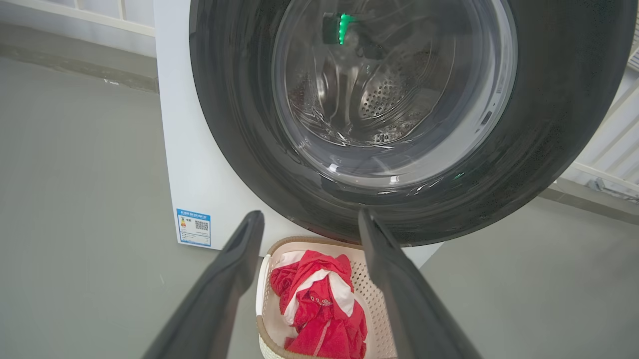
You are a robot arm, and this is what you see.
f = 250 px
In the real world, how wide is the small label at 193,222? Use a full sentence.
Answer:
Side to side, the width of the small label at 193,222 is about 0.070 meters.
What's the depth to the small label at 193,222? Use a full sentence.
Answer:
The small label at 193,222 lies at roughly 0.527 meters from the camera.
